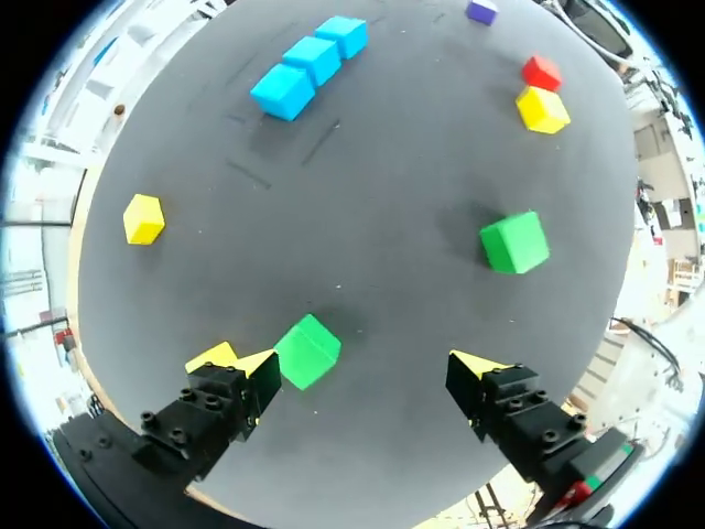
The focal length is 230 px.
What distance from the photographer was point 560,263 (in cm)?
13.7

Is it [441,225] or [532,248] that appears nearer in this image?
[532,248]

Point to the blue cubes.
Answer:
(310,61)

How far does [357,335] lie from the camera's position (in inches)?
5.69

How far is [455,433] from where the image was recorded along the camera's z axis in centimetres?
14.7

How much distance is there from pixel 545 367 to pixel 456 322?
110 mm

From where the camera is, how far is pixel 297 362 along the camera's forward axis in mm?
112

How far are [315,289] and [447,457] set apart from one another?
0.192m

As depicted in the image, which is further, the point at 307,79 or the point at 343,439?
the point at 343,439

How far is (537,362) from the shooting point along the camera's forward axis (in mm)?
142

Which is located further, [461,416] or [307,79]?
[461,416]

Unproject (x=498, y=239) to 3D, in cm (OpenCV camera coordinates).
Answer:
(7.9, -1.7, 11.8)

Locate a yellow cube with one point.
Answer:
(144,218)

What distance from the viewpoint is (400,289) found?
0.142 metres

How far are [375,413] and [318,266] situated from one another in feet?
0.376

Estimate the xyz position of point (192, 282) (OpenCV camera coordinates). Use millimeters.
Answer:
(-134, 11, 146)

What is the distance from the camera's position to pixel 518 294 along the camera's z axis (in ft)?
0.459

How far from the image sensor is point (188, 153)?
5.57 inches

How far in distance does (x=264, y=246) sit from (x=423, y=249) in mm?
103
